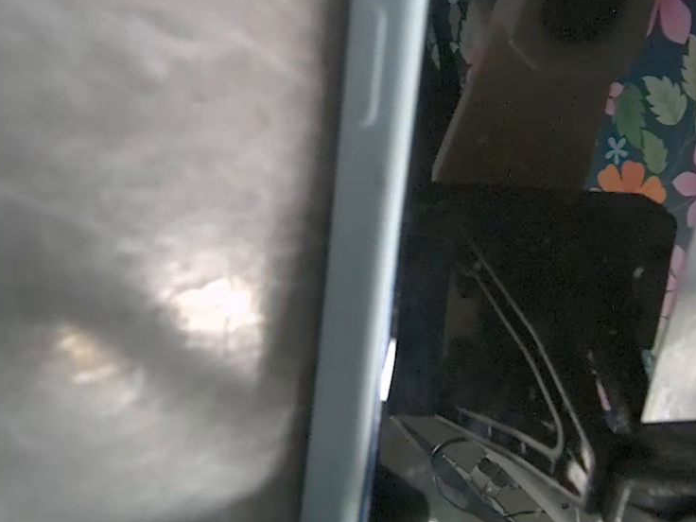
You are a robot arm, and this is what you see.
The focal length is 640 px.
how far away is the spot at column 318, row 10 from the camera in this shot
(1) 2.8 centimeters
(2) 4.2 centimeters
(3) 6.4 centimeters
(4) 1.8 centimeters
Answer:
(3) 6.4 centimeters
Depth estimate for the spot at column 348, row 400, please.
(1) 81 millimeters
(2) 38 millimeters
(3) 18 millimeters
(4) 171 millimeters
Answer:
(1) 81 millimeters
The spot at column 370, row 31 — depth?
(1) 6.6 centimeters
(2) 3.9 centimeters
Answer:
(1) 6.6 centimeters
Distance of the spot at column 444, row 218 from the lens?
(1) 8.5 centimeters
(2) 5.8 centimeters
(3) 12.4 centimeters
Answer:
(1) 8.5 centimeters
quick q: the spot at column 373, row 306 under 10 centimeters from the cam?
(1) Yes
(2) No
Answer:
(1) Yes
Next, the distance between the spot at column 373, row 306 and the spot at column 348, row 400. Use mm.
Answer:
13 millimeters.
